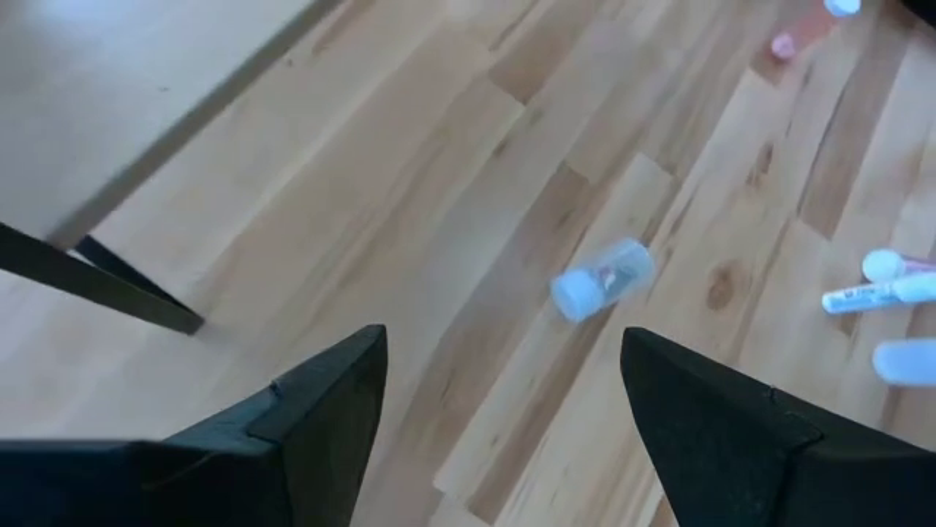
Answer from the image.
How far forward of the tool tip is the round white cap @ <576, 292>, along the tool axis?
approximately 17.7 cm
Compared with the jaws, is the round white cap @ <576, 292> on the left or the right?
right
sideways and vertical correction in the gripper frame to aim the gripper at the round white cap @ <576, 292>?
5.5 cm right, 6.0 cm down
